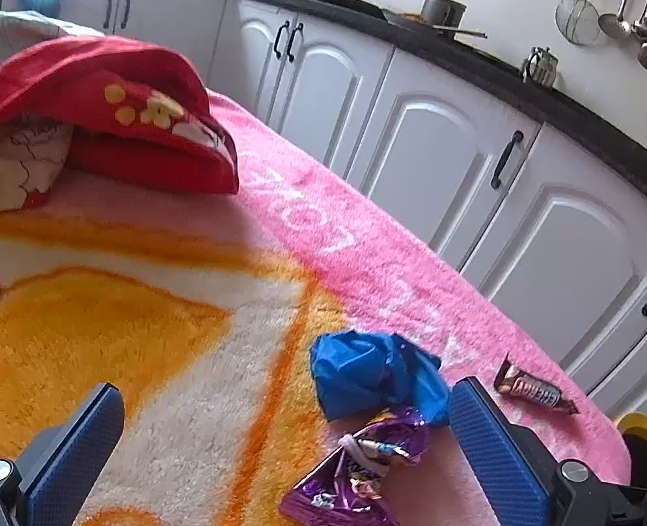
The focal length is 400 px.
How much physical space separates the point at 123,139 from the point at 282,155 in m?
0.195

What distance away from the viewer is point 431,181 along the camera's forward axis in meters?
0.879

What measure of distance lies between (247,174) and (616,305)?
68.7cm

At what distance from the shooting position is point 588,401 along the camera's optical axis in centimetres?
27.9

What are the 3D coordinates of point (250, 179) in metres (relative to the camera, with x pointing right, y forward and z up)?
(-0.067, 0.362, 0.078)

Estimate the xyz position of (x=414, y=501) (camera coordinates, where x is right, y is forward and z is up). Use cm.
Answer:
(4.9, 17.2, -11.8)

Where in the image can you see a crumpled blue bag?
[370, 375]

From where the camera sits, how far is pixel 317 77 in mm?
1068

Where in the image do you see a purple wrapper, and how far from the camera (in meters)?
(353, 480), 0.158 meters

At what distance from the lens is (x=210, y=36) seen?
1342 mm

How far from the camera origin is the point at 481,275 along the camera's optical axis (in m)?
0.828

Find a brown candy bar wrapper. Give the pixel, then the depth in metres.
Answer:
(535, 388), 0.250 metres

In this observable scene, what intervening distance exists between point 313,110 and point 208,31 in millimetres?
649

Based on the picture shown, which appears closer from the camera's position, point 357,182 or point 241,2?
point 357,182

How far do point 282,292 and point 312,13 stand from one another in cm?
106.2

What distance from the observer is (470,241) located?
2.738 feet

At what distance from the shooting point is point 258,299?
247 mm

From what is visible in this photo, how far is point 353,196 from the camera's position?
0.404m

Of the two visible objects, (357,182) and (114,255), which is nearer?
(114,255)
